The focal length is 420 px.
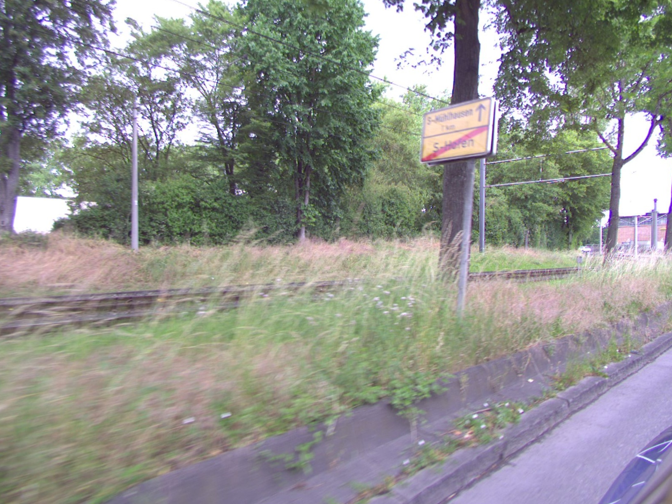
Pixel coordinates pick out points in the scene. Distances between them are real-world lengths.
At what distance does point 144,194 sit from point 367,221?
13199mm

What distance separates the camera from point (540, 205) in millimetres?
39578

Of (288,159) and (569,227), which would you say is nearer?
(288,159)

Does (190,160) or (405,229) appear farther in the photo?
(405,229)

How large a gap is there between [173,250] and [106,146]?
266 inches

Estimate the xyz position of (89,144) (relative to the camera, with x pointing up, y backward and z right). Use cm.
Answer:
(492, -1931, -1171)

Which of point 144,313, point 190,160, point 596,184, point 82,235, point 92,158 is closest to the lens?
point 144,313

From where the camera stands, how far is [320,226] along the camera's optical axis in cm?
2252

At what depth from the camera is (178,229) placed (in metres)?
17.3

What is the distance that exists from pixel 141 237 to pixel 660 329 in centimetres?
1621

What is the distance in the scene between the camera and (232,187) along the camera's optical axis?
60.4ft

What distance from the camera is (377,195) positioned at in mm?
26402

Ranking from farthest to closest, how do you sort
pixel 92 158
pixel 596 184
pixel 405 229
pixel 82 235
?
pixel 596 184 > pixel 405 229 > pixel 92 158 > pixel 82 235

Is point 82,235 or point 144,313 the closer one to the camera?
point 144,313

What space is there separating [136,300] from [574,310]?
10626mm

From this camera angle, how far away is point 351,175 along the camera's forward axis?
23551 mm

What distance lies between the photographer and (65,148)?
16.8 metres

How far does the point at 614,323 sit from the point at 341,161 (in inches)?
706

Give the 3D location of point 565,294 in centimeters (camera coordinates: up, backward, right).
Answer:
(-63, -667, 349)

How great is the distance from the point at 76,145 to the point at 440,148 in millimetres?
19447

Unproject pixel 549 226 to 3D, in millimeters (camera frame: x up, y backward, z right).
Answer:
(2624, -45466, 22301)

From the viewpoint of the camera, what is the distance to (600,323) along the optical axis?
6087mm

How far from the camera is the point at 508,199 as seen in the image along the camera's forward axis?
37.2m
